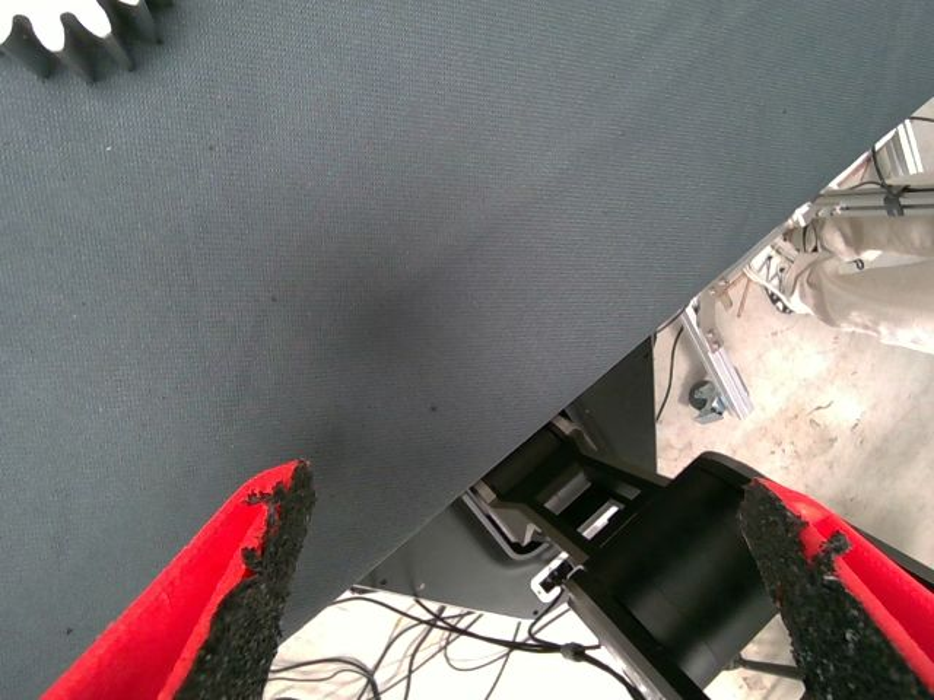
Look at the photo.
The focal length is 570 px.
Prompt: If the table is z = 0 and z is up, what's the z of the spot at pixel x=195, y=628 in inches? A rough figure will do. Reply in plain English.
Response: Its height is 4 inches.

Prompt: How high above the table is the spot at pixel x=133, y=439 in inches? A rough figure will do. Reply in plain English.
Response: Its height is 0 inches.

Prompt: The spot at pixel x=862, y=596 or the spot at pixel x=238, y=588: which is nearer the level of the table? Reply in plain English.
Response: It's the spot at pixel x=238, y=588.

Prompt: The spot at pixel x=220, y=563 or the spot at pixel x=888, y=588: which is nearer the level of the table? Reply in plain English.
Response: It's the spot at pixel x=220, y=563.

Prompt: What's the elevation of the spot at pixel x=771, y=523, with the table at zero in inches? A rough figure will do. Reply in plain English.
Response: Its height is 4 inches.

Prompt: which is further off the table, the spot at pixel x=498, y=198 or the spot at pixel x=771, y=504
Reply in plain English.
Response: The spot at pixel x=771, y=504 is higher.

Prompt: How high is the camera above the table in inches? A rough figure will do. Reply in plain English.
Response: The camera is at 6 inches.

